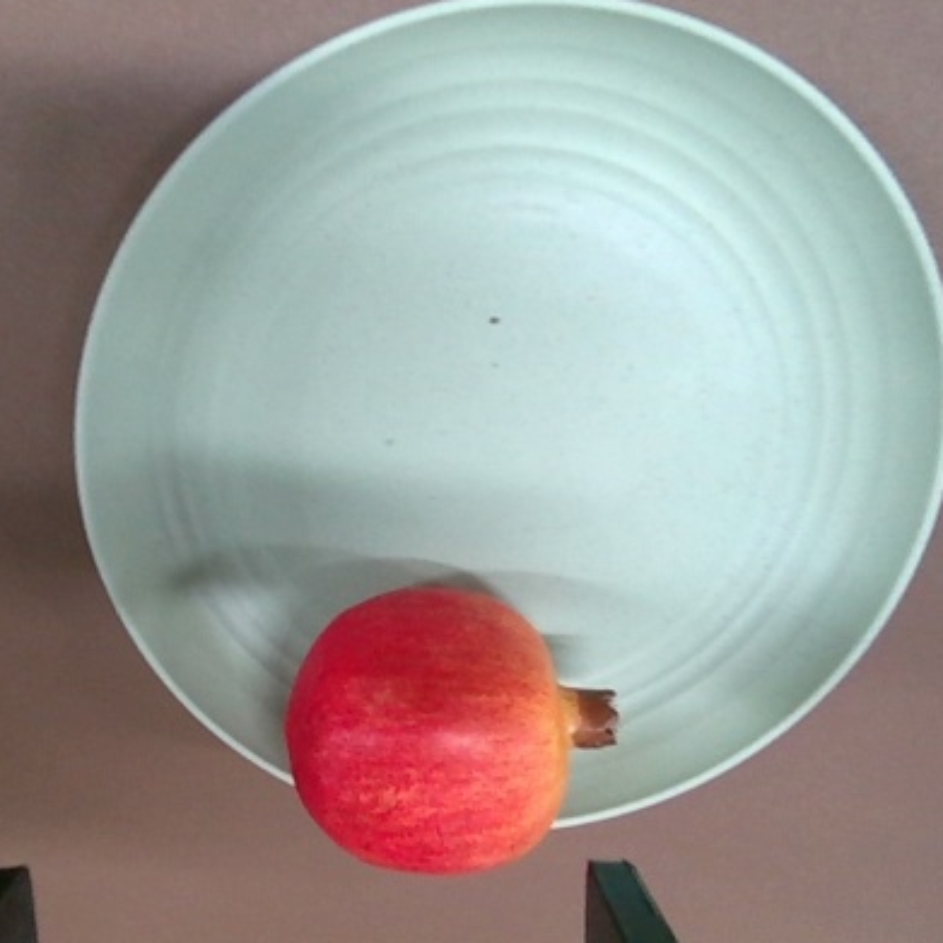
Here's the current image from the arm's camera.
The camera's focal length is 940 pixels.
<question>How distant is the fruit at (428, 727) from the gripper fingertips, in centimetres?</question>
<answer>Distance is 6.8 centimetres.</answer>
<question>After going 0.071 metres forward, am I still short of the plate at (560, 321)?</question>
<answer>yes</answer>
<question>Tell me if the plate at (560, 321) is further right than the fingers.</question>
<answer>yes</answer>
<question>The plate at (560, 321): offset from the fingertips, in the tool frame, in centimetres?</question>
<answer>Go 6.1 centimetres to the right, 10.7 centimetres up and 9.2 centimetres forward.</answer>
